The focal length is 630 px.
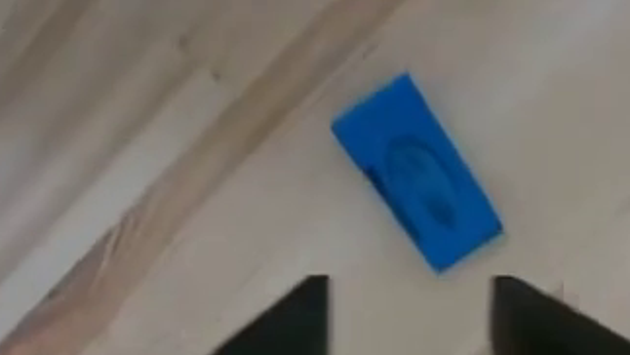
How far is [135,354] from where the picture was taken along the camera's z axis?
5.99 inches

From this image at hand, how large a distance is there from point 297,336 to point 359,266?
0.072 metres

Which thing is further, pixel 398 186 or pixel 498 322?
pixel 398 186

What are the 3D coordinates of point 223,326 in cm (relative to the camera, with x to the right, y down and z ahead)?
(-2.2, 3.6, 15.2)

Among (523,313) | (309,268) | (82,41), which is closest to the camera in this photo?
(523,313)

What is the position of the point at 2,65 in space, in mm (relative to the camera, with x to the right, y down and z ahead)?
(-57, -21, 121)

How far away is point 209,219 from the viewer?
140 mm

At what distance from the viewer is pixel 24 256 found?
13.8 centimetres

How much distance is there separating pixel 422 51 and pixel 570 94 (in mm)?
37

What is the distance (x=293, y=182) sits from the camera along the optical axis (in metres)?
0.139

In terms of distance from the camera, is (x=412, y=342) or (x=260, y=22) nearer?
(x=260, y=22)

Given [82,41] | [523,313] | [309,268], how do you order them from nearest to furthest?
[523,313]
[82,41]
[309,268]

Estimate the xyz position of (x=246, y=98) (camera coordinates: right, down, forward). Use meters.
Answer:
(-0.013, -0.016, 0.130)

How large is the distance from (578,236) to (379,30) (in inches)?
2.96

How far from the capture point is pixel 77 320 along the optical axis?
0.146 meters

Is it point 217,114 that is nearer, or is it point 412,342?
point 217,114

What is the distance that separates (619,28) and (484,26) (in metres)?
0.031

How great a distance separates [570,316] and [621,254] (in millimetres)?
89

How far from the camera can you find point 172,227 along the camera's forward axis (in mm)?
140

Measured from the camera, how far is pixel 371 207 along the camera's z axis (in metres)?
0.144

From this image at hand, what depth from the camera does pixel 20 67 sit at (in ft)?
0.400

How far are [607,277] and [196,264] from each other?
0.106 m

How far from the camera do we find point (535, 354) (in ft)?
0.267
